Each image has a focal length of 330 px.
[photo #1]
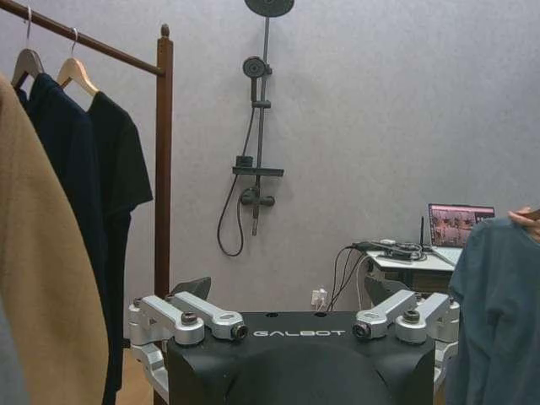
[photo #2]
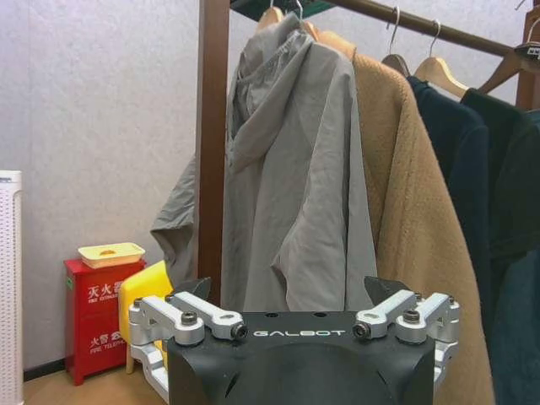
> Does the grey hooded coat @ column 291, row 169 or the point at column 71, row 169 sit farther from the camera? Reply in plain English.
The more distant is the point at column 71, row 169.
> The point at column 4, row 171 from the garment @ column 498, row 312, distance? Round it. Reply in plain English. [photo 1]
Somewhere around 1.0 m.
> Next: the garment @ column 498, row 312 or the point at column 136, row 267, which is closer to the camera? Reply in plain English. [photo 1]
It's the garment @ column 498, row 312.
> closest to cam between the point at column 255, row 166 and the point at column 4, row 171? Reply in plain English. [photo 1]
The point at column 4, row 171 is nearer.
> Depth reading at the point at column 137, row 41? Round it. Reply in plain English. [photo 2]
Depth: 1.3 m.
